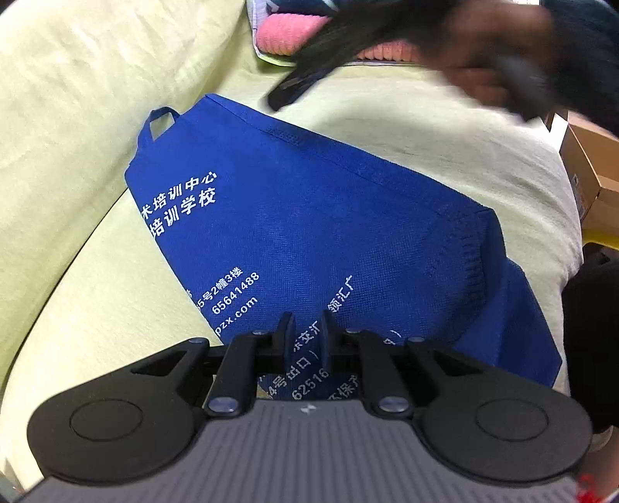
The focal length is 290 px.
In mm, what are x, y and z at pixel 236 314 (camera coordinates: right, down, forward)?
(-47, 36, 172)

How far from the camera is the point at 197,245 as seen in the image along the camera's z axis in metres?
0.206

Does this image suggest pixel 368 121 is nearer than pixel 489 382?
No

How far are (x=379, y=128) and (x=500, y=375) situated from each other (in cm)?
28.8

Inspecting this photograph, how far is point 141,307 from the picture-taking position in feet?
0.709

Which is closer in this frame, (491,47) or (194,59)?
(491,47)

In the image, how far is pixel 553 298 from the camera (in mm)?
153

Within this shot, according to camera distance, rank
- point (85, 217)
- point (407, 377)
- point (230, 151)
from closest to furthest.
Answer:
1. point (407, 377)
2. point (230, 151)
3. point (85, 217)

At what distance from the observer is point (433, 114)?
0.297m

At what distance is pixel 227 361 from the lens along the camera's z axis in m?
0.080

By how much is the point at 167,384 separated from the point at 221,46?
21.71 inches

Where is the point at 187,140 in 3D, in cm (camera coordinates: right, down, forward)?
(-12.4, -11.4, 25.1)

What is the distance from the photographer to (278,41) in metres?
0.454

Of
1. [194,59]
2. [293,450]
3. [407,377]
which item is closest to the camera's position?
[293,450]

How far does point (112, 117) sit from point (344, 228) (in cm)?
33.8

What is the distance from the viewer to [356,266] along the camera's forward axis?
172 millimetres

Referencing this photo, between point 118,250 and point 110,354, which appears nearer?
point 110,354

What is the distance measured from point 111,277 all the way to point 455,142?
0.380m

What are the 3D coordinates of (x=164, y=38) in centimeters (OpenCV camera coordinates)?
(-22.3, -32.5, 29.9)

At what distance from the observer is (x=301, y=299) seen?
167mm

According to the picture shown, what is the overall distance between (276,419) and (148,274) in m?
0.230

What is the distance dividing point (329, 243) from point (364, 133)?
0.556 feet

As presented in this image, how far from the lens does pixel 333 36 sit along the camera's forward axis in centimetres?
14.4
